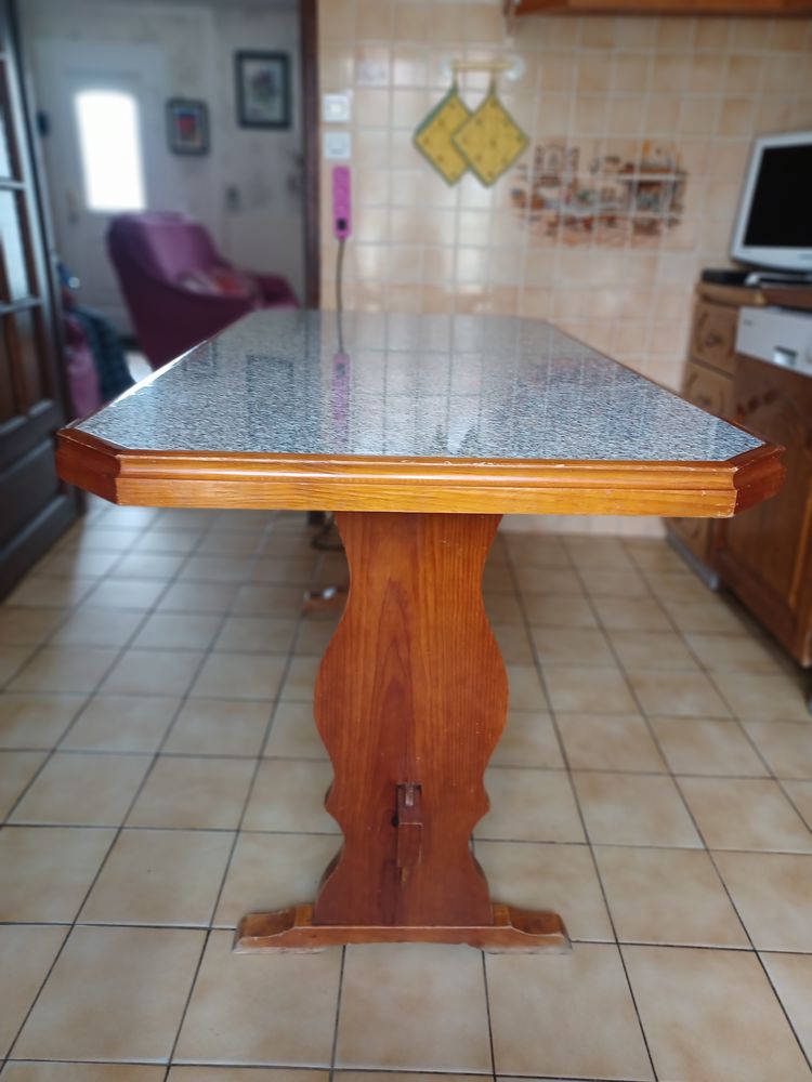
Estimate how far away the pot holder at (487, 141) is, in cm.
225.8
